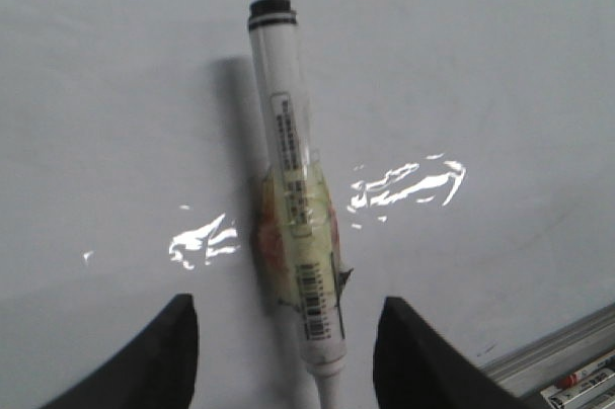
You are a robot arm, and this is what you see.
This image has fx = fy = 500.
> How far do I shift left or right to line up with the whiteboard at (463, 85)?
Right 0.08 m
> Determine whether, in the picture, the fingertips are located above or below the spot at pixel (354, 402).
Above
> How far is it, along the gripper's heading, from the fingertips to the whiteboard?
Around 0.12 m
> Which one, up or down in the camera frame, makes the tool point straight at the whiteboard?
Up
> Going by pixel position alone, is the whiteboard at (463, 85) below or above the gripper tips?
Above
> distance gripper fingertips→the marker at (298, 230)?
Around 0.04 m
